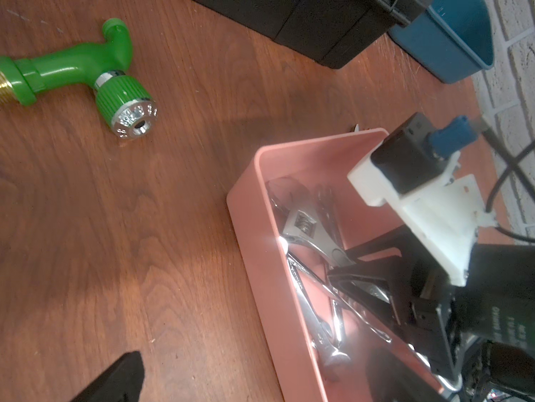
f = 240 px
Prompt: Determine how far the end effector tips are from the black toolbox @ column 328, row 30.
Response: ~311 mm

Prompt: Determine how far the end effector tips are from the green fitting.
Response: ~211 mm

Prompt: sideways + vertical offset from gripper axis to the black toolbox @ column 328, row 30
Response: right by 78 mm; up by 141 mm

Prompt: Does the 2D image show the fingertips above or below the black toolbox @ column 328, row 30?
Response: below

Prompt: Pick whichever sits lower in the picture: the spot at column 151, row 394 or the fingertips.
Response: the spot at column 151, row 394

